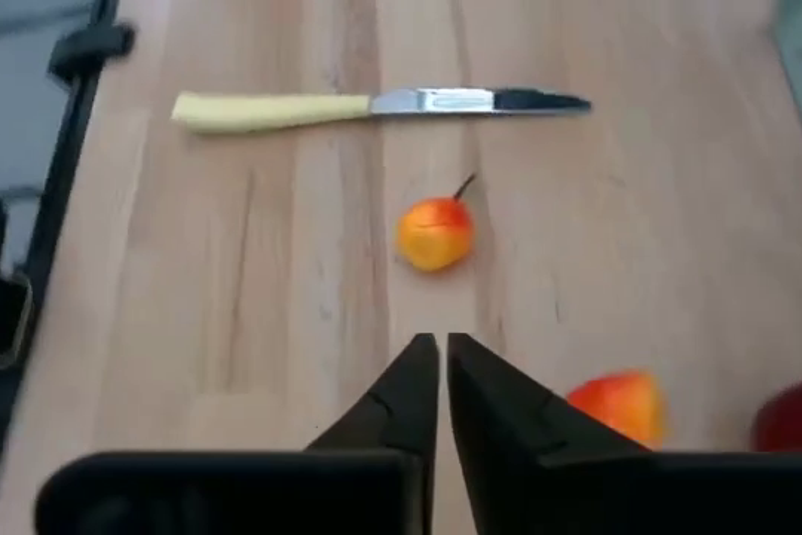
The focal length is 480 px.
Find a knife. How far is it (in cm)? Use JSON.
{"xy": [213, 113], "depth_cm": 25.4}
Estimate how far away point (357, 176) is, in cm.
23.7
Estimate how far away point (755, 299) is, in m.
0.18
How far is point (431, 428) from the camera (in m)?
0.07
